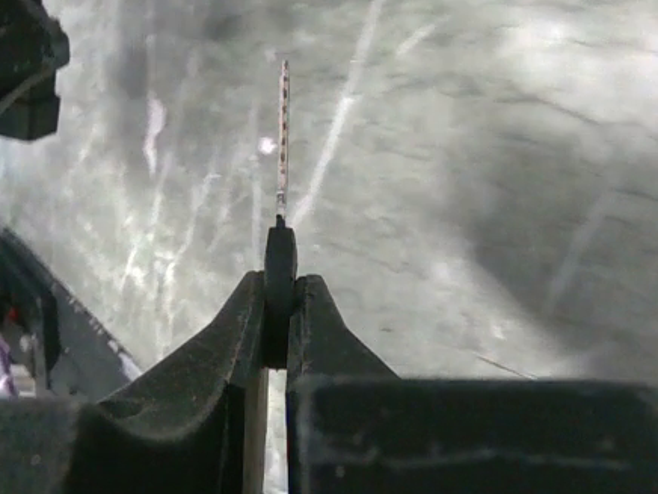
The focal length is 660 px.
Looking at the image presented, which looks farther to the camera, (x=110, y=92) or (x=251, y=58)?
(x=110, y=92)

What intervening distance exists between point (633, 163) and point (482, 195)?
3.6cm

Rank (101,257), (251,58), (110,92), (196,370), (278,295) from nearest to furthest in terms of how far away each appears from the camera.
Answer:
(196,370) < (278,295) < (251,58) < (110,92) < (101,257)

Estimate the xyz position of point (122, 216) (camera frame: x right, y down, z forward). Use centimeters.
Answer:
(-10.0, -1.5, 31.6)

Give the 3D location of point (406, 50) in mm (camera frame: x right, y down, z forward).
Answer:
(19, -49, 160)

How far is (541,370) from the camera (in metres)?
0.148

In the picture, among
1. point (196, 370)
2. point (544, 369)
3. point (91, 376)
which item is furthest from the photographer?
point (91, 376)

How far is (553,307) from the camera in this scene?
14.3cm

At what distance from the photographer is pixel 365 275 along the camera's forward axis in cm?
18.7

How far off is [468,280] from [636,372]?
4.2 cm

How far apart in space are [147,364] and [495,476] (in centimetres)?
31.1

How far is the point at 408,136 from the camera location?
0.541 feet

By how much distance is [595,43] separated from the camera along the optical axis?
0.124 metres

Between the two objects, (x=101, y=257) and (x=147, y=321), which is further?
(x=101, y=257)

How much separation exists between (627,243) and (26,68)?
20.3cm

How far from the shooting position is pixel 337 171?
18.8 centimetres

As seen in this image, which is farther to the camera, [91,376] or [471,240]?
[91,376]

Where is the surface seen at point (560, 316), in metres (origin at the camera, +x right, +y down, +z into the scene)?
(0.049, 0.015, 0.142)

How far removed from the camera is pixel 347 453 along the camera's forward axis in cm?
3.2

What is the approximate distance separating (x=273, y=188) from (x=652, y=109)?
12.2 cm

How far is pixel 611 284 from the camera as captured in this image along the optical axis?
13.2 cm

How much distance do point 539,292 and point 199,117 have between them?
5.83 inches

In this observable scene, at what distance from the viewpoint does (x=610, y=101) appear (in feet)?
0.408
